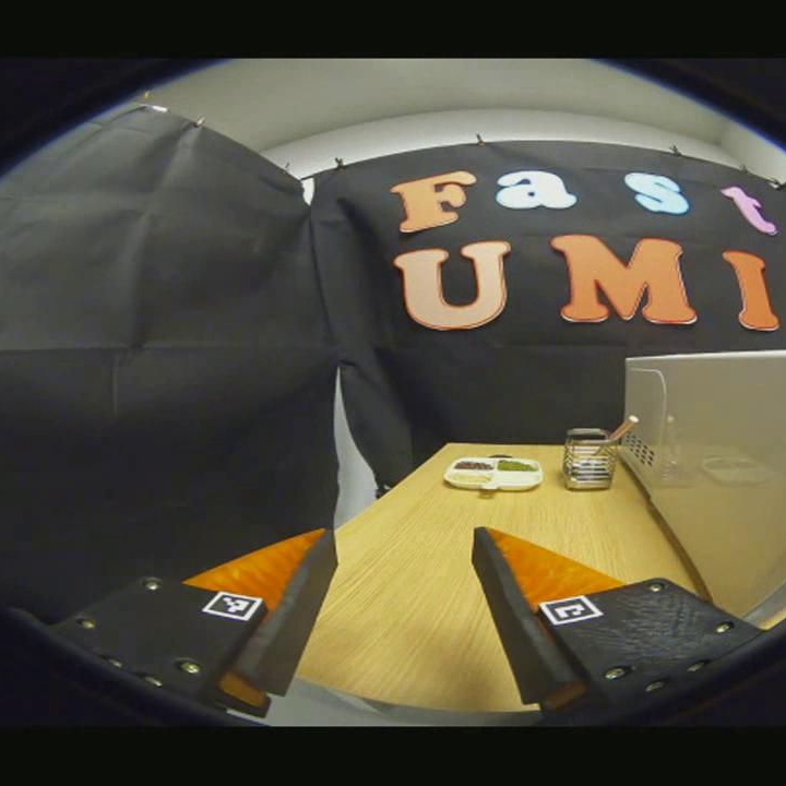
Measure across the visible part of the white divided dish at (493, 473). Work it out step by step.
Physical span: about 17.8 cm
Edge pixels: (444, 473), (543, 473)
Span in pixels = 543 - 444 = 99 px
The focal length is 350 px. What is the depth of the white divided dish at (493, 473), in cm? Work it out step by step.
Distance from the camera = focal length * physical span / span in pixels = 350 * 17.8 / 99 = 62.9 cm
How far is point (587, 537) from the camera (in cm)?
34.4
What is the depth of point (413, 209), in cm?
94.7
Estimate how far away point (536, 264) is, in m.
0.822
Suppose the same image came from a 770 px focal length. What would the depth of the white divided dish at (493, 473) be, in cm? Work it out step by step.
Distance from the camera = focal length * physical span / span in pixels = 770 * 17.8 / 99 = 138.4 cm
